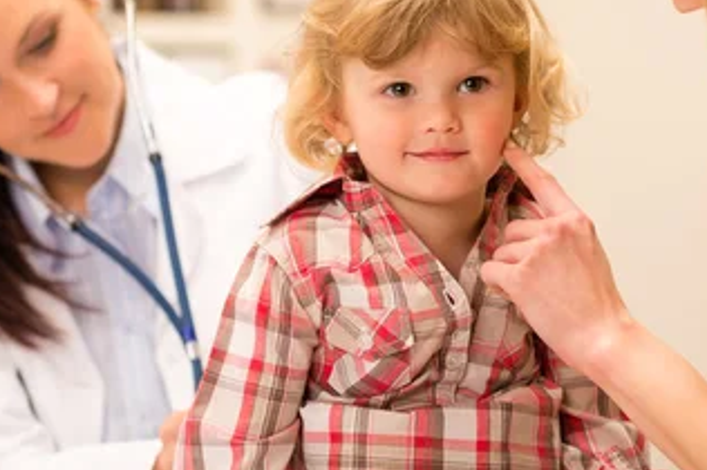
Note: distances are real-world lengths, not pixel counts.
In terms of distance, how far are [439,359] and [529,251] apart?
149 mm

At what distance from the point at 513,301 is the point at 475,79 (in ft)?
0.64

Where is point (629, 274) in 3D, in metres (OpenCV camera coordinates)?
(0.63, 0.09, 3.31)

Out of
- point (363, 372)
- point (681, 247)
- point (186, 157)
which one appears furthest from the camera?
point (681, 247)

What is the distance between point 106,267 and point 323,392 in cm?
76

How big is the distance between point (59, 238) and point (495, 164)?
886 mm

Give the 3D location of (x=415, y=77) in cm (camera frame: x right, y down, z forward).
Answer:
(5, -13, 122)

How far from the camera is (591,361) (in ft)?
3.72

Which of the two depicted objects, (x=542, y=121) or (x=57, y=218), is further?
(x=57, y=218)

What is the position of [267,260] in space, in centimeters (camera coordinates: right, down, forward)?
(-7, 2, 125)

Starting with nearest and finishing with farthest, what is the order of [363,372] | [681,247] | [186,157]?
[363,372] < [186,157] < [681,247]

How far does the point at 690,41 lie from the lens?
10.5 feet

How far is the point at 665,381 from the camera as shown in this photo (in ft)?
3.57

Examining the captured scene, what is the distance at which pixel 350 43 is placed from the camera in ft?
4.00

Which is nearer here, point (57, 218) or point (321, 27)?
point (321, 27)

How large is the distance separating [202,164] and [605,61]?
175cm

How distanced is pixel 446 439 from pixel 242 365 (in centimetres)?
18

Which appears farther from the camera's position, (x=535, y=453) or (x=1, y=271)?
(x=1, y=271)

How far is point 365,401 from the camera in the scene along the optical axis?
4.09ft

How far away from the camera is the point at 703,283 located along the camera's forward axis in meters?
3.24

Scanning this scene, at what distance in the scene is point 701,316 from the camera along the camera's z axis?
324 cm

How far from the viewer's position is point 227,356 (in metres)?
1.23

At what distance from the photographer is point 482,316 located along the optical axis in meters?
1.27
